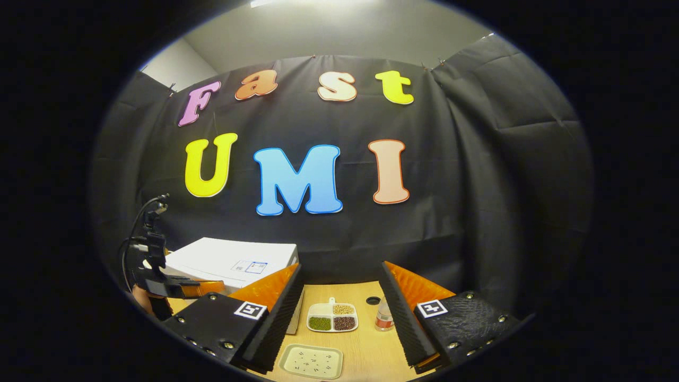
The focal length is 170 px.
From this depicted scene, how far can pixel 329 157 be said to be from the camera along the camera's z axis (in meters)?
0.656

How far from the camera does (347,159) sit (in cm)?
66.1

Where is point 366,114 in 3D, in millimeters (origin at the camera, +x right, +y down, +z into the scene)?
(114, -399, 669)

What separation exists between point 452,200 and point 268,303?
801mm

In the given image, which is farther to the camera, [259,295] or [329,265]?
[329,265]

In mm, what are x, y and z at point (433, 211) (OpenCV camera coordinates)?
(408, 87, 660)

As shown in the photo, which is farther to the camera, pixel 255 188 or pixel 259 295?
pixel 255 188

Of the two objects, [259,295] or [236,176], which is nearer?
[259,295]

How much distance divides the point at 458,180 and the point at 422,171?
7.66 inches

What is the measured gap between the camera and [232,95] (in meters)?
0.578

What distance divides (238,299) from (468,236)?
0.830 meters

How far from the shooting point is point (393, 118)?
676 mm

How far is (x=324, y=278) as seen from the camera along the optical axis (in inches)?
25.20

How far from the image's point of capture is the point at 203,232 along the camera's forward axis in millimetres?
574

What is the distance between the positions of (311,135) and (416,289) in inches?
26.66

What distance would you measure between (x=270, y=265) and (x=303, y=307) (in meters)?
0.268

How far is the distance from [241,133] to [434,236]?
0.987 metres

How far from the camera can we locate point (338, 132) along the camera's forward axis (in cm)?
65.8

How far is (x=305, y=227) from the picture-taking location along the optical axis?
645 millimetres

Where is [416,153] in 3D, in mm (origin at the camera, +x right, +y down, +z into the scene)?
(333, -204, 675)

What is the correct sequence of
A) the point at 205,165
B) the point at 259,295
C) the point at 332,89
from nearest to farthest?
the point at 259,295 < the point at 205,165 < the point at 332,89

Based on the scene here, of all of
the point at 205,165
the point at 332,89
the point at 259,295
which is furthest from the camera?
the point at 332,89

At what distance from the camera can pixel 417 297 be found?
0.082 metres
